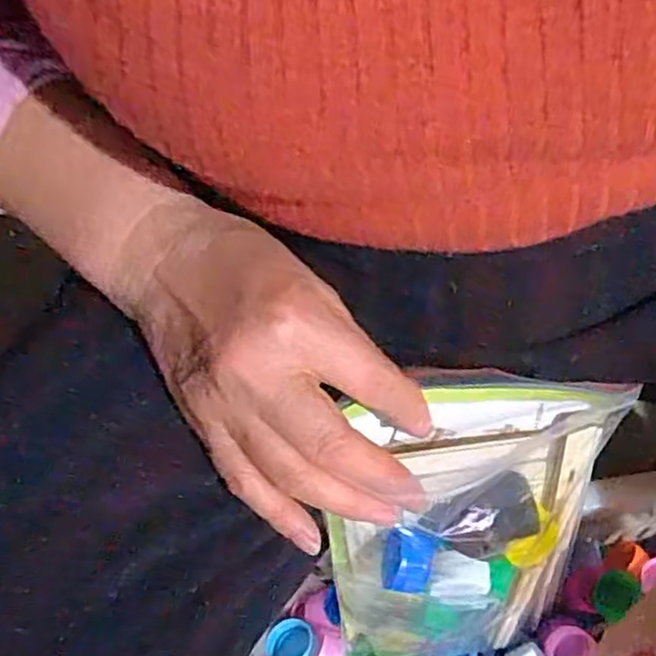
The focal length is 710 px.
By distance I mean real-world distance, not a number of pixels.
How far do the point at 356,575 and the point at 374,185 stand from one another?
0.224 metres

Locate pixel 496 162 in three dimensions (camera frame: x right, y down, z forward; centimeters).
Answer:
(5.5, -5.0, 23.7)

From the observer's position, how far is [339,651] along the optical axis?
43.1 cm

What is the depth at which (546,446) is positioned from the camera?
1.070 feet

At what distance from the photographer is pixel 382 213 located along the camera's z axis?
270 millimetres

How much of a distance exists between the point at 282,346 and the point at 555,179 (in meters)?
0.111

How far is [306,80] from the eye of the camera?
0.731 feet

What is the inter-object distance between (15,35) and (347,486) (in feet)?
0.721

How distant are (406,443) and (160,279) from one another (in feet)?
0.407

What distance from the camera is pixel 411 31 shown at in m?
0.211

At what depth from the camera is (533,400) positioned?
314 millimetres

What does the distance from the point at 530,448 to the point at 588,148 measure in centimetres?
15.1

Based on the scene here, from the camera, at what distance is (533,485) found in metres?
0.335

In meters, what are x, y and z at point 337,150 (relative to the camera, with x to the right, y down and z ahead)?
(0.006, -0.051, 0.236)

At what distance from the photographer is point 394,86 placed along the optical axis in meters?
0.219

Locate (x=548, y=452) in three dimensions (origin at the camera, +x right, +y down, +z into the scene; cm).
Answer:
(10.7, 6.0, 32.7)

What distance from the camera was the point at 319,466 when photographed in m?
0.271
